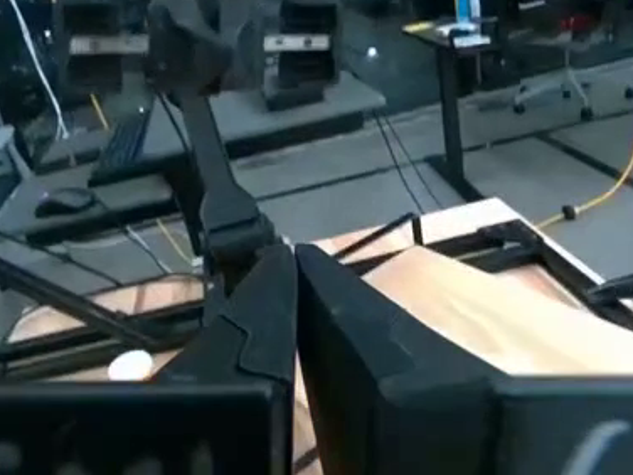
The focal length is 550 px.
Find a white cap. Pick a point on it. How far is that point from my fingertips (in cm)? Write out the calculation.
Where the fingertips would meet: at (300, 264), depth ≈ 10.9 cm
White cap: at (130, 366), depth ≈ 56.6 cm
Ahead = object depth - fingertip depth = 56.6 - 10.9 = 45.7 cm
Right of the fingertips ≈ -13.3 cm
Down from the fingertips ≈ 18.4 cm
Straight-line distance = √(ahead² + right² + down²) = √(45.7² + (-13.3)² + 18.4²) = 51.0 cm
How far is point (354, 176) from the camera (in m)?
3.09
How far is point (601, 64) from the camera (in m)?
3.68
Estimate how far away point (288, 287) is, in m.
0.08
